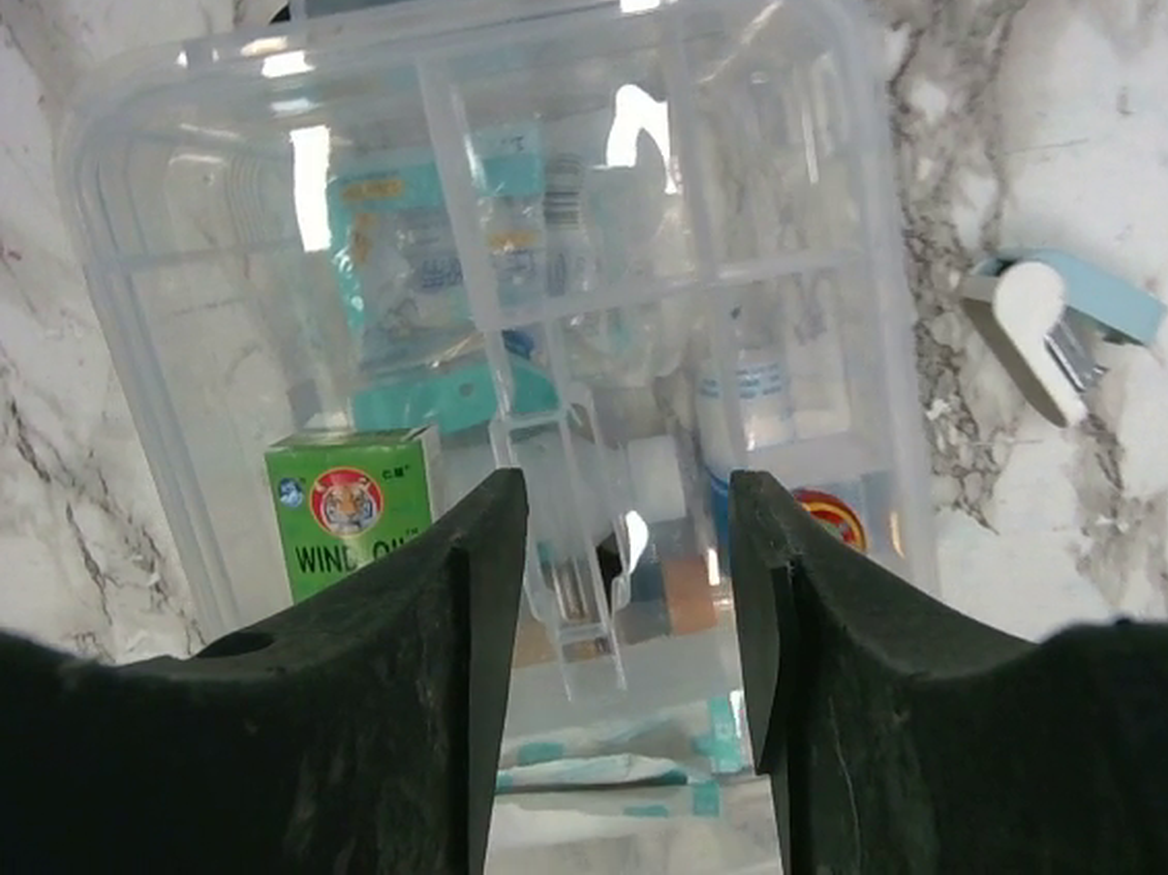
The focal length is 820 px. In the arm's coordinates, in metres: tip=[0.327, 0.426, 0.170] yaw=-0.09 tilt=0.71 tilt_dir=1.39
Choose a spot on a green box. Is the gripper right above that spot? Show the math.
Green box: at (356, 497)
Where the gripper would land: (608, 363)
Error right in the image ≈ -0.055 m
Error up in the image ≈ -0.009 m
Image right, in the arm's axes = (cos(yaw), sin(yaw)) = (cos(-0.09), sin(-0.09)) = (0.996, -0.090)
Image up, in the arm's axes = (-sin(yaw), cos(yaw)) = (0.090, 0.996)
Move = error right · image right + error up · image up = -0.055 · (0.996, -0.090) + (-0.009) · (0.090, 0.996) = (-0.056, -0.004) m
Target = tip + move = (0.327, 0.426) + (-0.056, -0.004) = (0.271, 0.422) m
Length of the move = √((-0.056)² + (-0.004)²) = 0.056 m
Lined up (within 0.02 m)? 0.056 ≥ 0.02, so no
